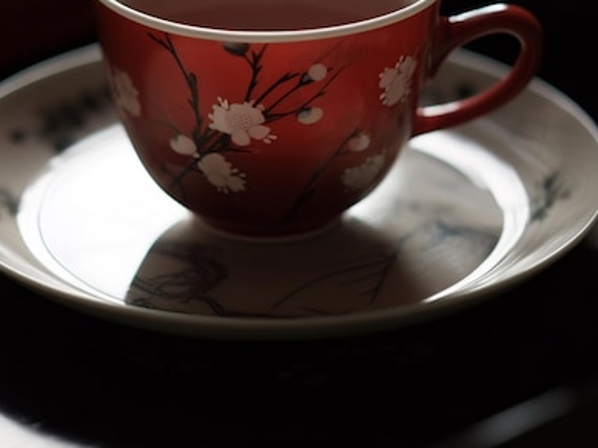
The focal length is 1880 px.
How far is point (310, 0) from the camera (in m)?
0.453
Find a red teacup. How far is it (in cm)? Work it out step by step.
Position in the image: (281, 51)
Edge pixels: (102, 42), (537, 63)
Span in pixels = √((537 − 102)² + (63 − 42)²) = 436 px
Physical span ≈ 9.6 cm
Distance from the camera = focal length × physical span / span in pixels = 1880 × 9.6 / 436 = 41.4 cm
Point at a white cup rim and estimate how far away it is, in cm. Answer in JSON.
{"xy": [264, 34], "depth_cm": 38.7}
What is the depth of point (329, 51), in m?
0.389
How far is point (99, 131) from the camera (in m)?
0.470
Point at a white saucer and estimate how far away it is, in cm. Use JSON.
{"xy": [221, 287], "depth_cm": 40.8}
